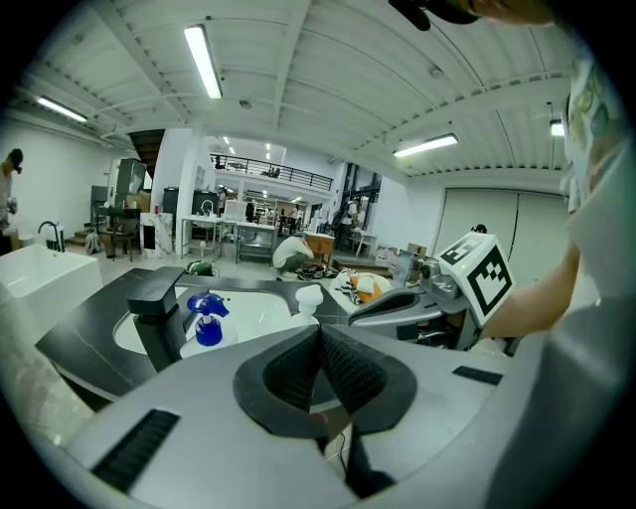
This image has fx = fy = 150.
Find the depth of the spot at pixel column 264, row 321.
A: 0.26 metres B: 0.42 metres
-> B: 0.42 metres
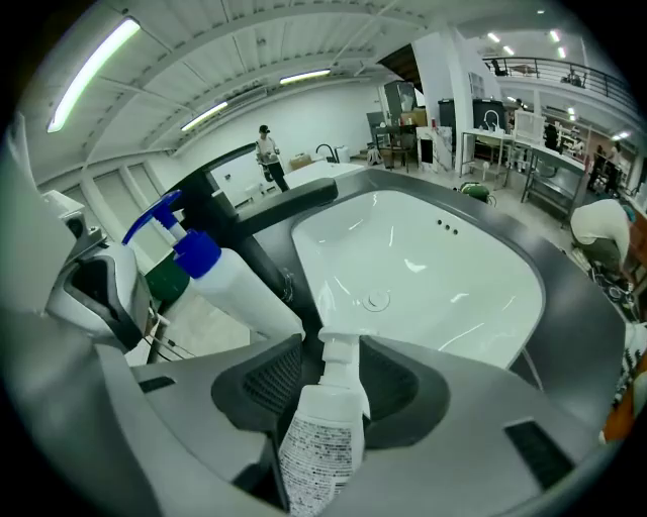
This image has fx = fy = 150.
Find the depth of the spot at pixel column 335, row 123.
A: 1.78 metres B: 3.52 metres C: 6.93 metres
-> B: 3.52 metres
